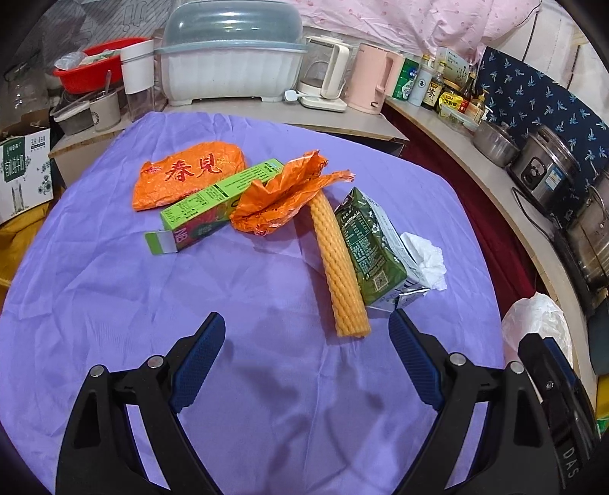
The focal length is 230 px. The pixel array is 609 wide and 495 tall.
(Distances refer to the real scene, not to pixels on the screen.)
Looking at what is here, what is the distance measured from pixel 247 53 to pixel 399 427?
0.710 meters

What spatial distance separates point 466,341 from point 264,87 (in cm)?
68.4

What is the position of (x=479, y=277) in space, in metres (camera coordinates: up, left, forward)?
(-0.046, -0.263, 0.282)

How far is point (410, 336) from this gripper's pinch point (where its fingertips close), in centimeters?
6.3

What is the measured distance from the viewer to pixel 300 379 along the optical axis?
6.41 inches

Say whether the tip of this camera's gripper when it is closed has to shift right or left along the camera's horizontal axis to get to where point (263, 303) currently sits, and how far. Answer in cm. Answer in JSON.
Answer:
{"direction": "left", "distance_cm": 3.6}

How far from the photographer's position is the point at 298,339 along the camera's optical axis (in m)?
0.183

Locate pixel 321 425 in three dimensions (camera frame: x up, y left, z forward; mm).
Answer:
(-137, -12, 142)

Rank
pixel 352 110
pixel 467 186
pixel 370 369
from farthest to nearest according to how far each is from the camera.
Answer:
pixel 352 110 → pixel 467 186 → pixel 370 369

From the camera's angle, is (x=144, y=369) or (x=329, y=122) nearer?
(x=144, y=369)

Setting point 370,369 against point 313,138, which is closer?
point 370,369

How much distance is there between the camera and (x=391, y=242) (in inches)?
7.51

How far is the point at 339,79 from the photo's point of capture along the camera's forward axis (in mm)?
513

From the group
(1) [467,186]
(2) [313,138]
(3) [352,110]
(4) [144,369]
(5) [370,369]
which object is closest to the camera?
(4) [144,369]

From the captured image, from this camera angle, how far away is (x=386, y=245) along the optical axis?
183 millimetres

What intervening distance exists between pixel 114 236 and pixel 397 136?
0.700m

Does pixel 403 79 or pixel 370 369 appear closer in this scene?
pixel 370 369

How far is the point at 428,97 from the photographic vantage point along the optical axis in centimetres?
73.7

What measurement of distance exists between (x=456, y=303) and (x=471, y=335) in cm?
4.7

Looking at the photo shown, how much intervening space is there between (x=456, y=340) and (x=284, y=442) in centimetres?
20.9

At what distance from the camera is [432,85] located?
0.692 meters

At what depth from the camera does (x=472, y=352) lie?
206 millimetres

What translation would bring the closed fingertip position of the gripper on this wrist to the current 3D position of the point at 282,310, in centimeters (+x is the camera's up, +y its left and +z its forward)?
(-1.9, 1.9, 6.6)

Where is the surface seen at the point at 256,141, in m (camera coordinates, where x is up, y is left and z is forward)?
(0.167, 0.077, 0.339)

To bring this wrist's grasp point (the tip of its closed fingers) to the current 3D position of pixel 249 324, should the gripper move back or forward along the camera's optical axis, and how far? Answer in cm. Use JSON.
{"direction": "forward", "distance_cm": 5.1}

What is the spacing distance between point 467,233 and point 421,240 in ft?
0.502

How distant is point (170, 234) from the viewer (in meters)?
0.179
